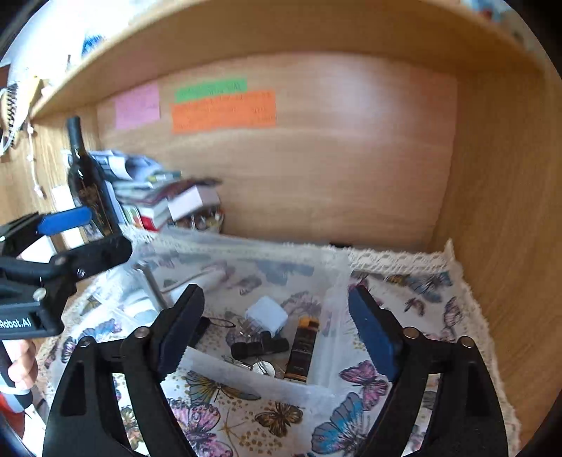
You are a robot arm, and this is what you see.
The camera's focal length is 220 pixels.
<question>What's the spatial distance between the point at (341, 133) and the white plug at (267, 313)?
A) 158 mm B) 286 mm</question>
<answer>B</answer>
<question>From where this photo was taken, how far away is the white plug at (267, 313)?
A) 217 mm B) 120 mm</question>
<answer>A</answer>
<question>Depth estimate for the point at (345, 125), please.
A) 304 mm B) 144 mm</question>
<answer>A</answer>
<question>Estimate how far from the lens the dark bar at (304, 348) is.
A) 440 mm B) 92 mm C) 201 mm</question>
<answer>C</answer>
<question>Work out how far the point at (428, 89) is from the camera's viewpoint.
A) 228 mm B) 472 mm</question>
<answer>A</answer>
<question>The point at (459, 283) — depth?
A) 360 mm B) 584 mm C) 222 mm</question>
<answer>C</answer>
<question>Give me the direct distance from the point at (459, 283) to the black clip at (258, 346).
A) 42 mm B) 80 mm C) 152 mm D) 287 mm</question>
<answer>D</answer>
